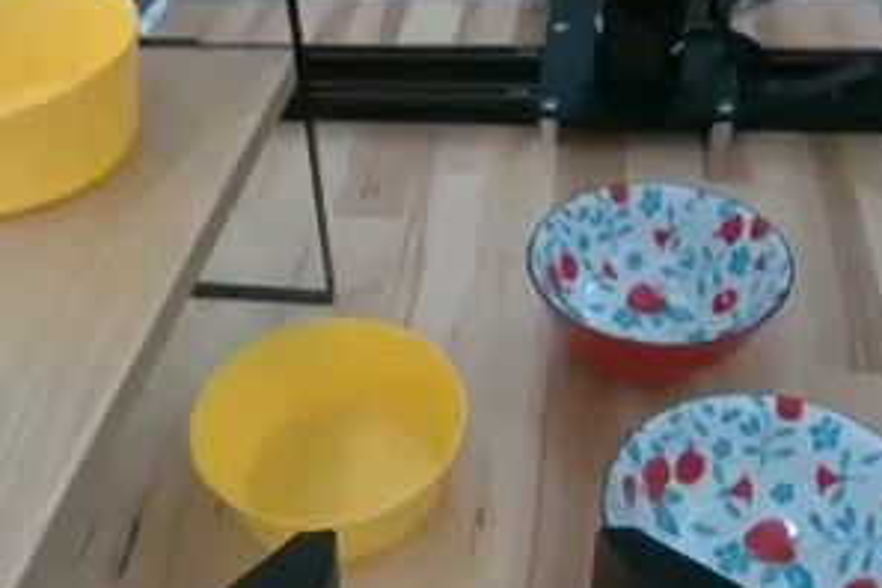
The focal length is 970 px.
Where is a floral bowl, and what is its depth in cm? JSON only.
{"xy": [660, 265], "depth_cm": 49.8}
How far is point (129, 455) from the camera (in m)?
0.469
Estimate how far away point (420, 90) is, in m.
0.656
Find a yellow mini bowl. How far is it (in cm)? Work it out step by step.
Position in the image: (331, 405)
Edges: (193, 407), (452, 459)
Span in the image = √((452 − 193)² + (459 − 407)²) = 264 px
True span ≈ 11.8 cm
Distance from the camera = focal length × true span ÷ span in the image = 970 × 11.8 ÷ 264 = 43.4 cm
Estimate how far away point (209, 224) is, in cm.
34.6
